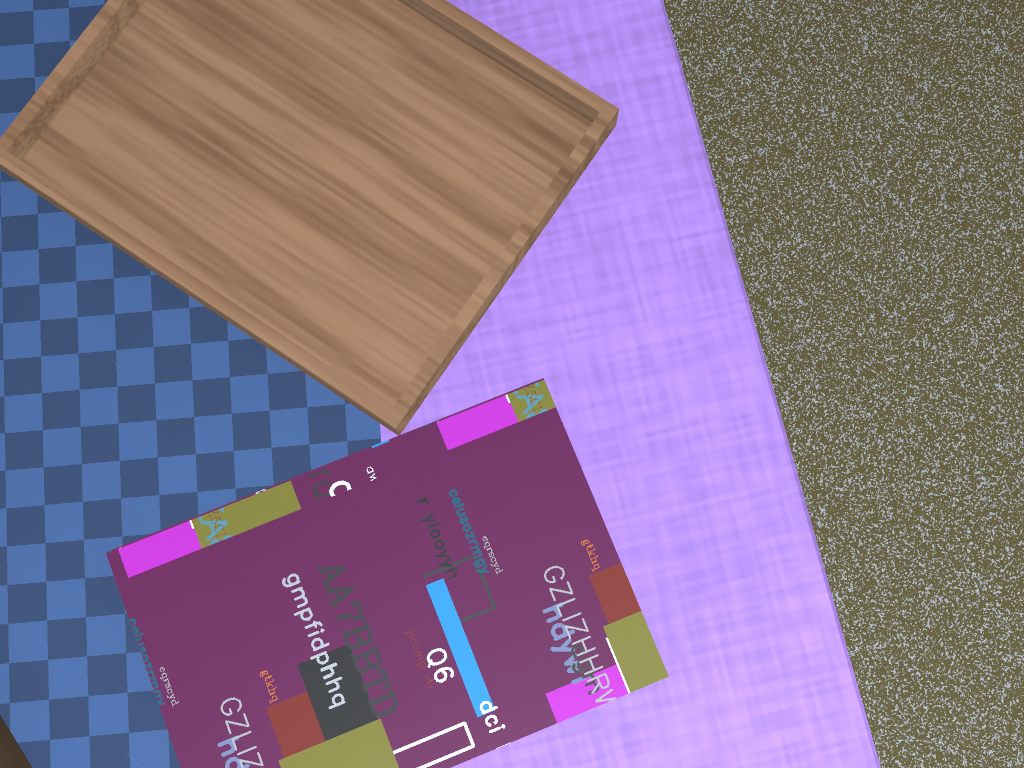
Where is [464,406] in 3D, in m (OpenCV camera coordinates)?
(-0.021, 0.010, 0.655)

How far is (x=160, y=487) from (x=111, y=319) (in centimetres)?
7.9

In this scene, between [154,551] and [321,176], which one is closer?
[154,551]

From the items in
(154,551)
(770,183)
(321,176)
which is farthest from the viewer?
(770,183)

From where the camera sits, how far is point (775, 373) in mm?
1511

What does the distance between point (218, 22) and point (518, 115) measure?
14.6 cm

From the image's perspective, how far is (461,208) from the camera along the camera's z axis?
670mm

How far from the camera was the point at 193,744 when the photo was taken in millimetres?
616

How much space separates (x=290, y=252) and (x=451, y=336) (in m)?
0.086

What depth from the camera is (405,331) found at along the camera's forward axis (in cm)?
65.8

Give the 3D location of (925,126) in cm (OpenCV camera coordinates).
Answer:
(43.4, -27.0, 156.5)

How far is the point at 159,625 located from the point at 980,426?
107.2cm

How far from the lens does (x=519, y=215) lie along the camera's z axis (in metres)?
0.669

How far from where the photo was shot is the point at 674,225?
0.671m

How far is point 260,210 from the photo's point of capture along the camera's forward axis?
67.0cm

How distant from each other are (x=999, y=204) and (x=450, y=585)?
109.5cm

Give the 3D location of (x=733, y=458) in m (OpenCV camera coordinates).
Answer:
(0.096, 0.032, 0.650)

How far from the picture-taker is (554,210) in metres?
0.667

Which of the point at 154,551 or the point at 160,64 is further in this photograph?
the point at 160,64

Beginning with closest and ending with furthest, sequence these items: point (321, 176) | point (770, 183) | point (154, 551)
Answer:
point (154, 551) < point (321, 176) < point (770, 183)

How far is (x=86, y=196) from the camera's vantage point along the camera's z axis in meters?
0.671

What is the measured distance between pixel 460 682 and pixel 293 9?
31.5cm
